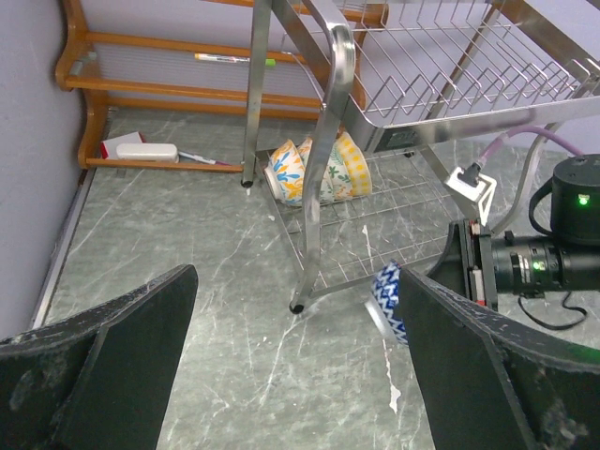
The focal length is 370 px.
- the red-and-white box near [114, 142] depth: 69 centimeters
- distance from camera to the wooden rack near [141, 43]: 65 centimeters
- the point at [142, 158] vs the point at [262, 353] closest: the point at [262, 353]
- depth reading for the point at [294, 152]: 57 centimeters
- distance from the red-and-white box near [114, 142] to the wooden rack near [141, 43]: 18 centimeters
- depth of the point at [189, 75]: 70 centimeters
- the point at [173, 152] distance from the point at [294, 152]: 25 centimeters
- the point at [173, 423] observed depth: 48 centimeters
